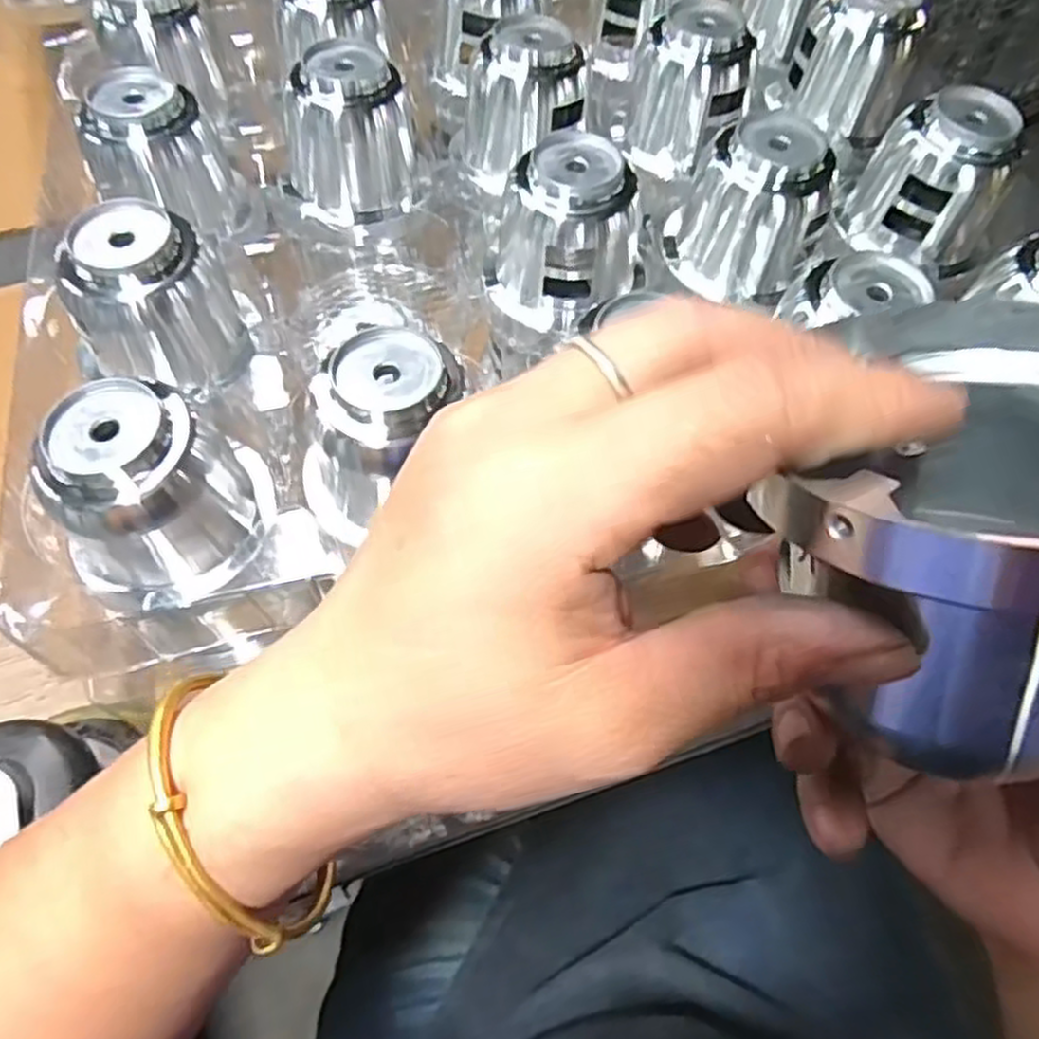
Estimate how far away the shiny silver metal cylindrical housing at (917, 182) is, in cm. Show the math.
Endpoints: (981, 87), (894, 256)
Physical size ≈ 10.5 cm
Size in pixels = √((981 - 894)² + (256 - 87)²) = 190 px
Focal length ≈ 760 px
Depth = focal length · physical size / size in pixels = 760 · 10.5 / 190 = 42.0 cm
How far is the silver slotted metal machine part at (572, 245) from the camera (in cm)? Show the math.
Endpoints: (564, 129), (565, 335)
Physical size ≈ 10.7 cm
Size in pixels = √((565 - 564)² + (335 - 129)²) = 206 px
Depth = focal length · physical size / size in pixels = 760 · 10.7 / 206 = 39.5 cm
